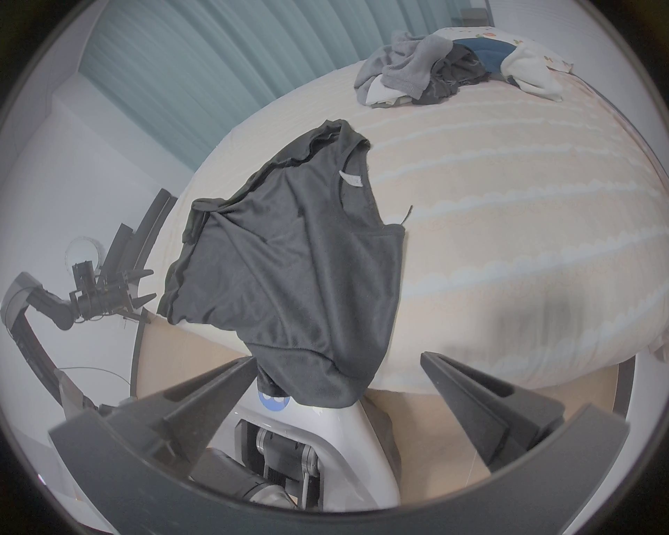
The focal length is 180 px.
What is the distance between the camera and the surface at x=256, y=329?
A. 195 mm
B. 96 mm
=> A
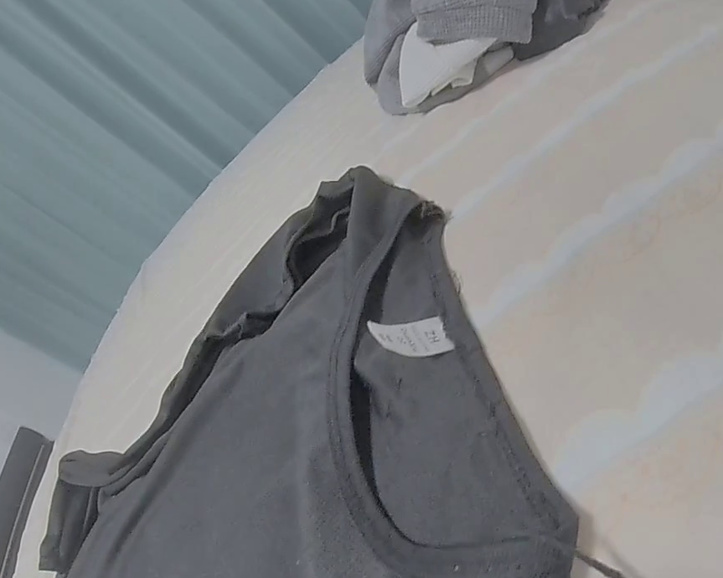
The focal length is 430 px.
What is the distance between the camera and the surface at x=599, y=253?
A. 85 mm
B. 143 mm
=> B
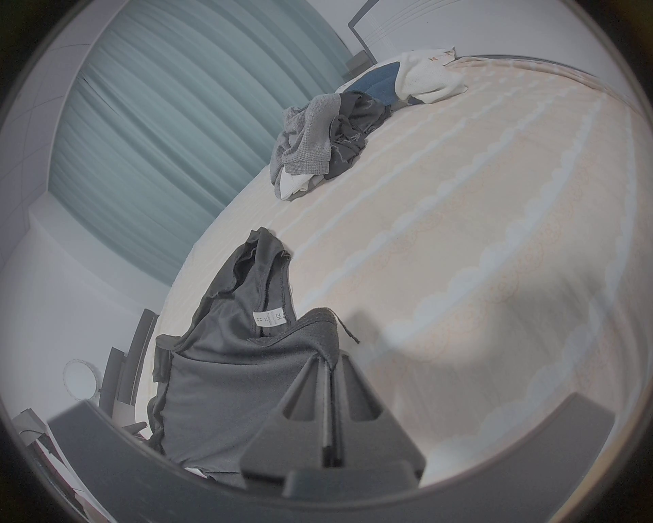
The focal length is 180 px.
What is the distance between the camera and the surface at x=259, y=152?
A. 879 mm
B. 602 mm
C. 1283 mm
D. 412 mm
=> C
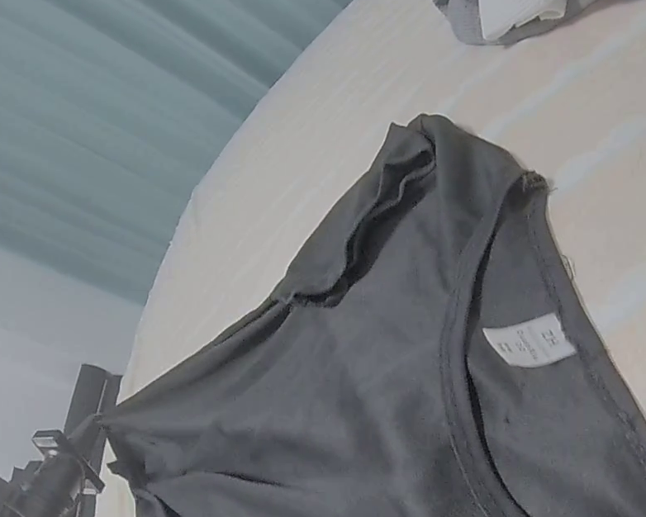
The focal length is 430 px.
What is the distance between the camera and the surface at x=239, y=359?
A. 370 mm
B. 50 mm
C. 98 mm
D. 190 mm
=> A
